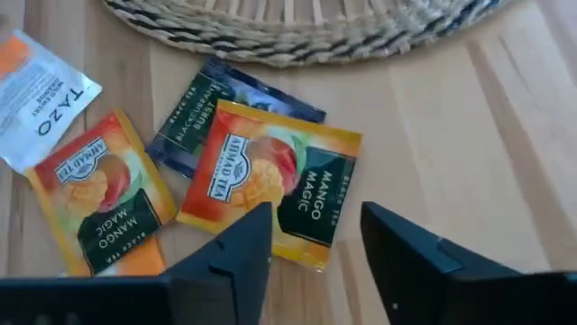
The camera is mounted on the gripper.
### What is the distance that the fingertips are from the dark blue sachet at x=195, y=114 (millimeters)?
94 millimeters from the fingertips.

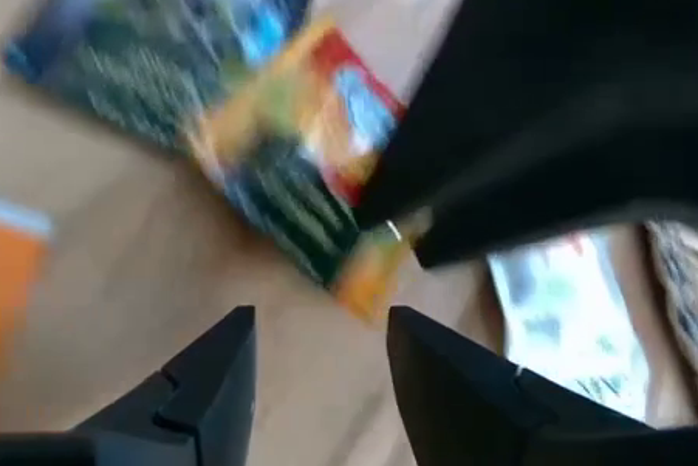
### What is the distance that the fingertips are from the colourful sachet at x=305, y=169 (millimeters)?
47 millimeters from the fingertips.

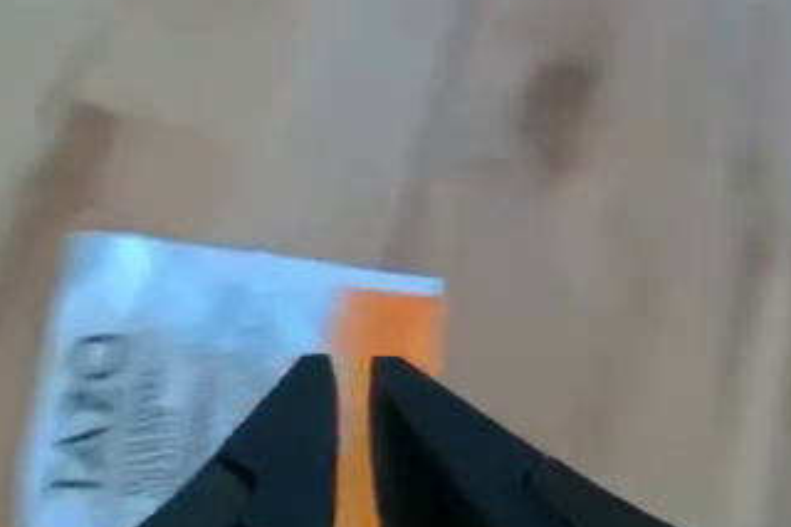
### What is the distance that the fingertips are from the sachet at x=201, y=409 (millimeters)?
66 millimeters from the fingertips.

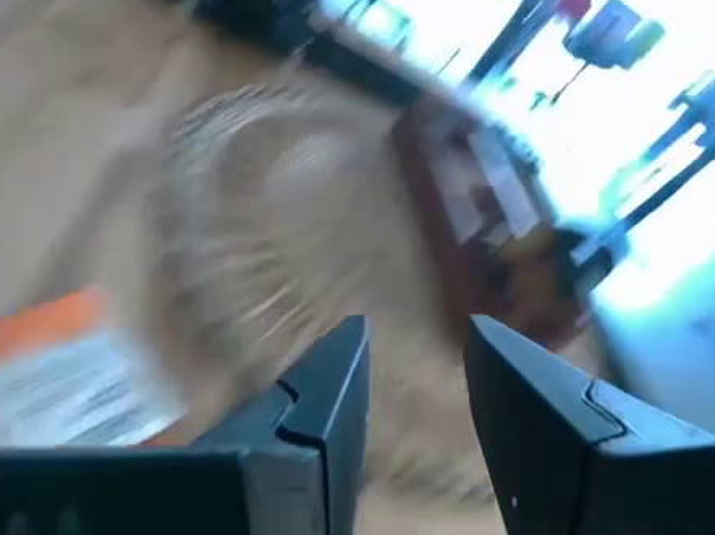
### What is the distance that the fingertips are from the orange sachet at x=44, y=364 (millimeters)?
194 millimeters from the fingertips.

